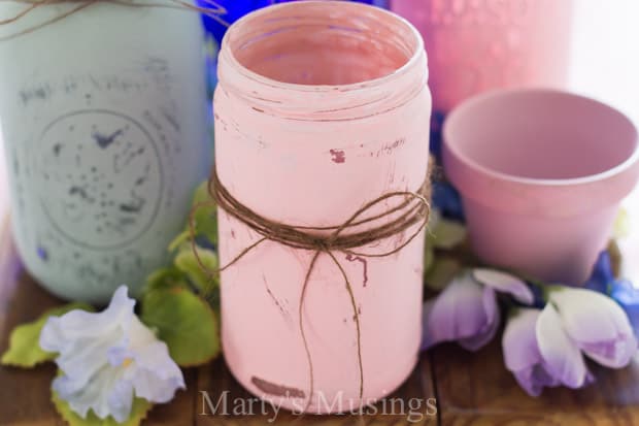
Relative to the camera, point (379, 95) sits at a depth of 20 inches.
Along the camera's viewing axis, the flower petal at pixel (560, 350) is 23 inches out.
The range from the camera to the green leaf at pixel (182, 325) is 23 inches.
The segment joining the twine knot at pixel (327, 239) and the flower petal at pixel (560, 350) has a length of 4 inches.
